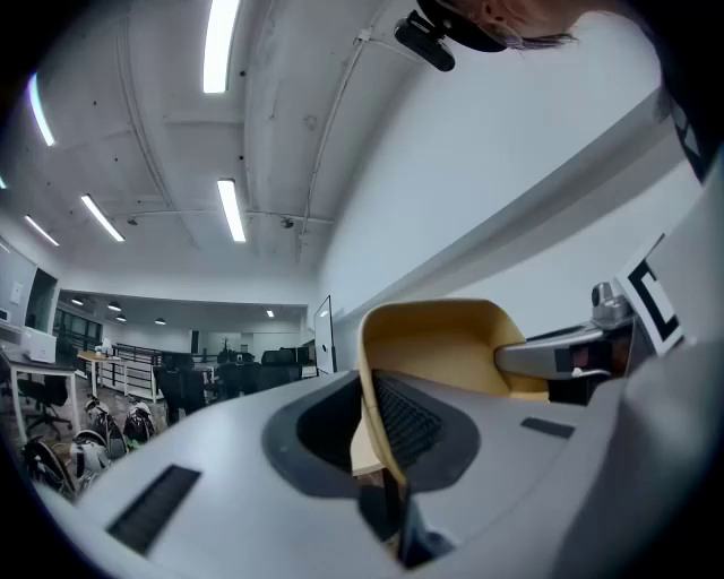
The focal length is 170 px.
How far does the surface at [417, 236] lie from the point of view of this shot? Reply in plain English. Depth: 0.92 metres.
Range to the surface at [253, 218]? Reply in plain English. I'd estimate 2.52 metres.
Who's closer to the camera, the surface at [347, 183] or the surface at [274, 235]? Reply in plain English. The surface at [347, 183] is nearer the lens.
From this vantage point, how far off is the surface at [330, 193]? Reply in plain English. 2.32 metres from the camera.
